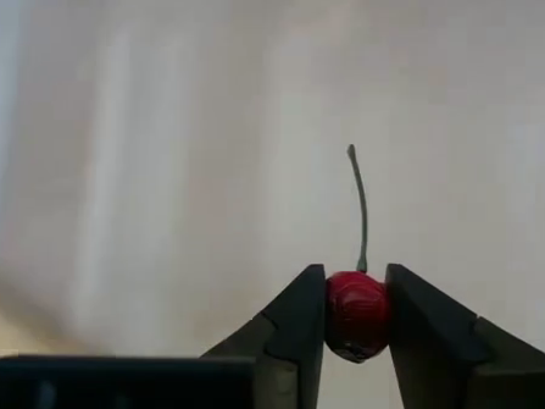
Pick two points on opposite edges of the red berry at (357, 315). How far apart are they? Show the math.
Actual span ≈ 2.1 cm
Edge pixels: (357, 271), (357, 361)
Span in pixels = 361 − 271 = 90 px
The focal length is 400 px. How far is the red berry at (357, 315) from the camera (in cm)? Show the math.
Distance = focal length × actual span / span in pixels = 400 × 2.1 / 90 = 9.3 cm
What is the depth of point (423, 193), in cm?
21.6
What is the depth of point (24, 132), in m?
0.207
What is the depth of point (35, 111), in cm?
21.0
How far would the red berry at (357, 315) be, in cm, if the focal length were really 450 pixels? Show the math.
Distance = focal length × actual span / span in pixels = 450 × 2.1 / 90 = 10.5 cm
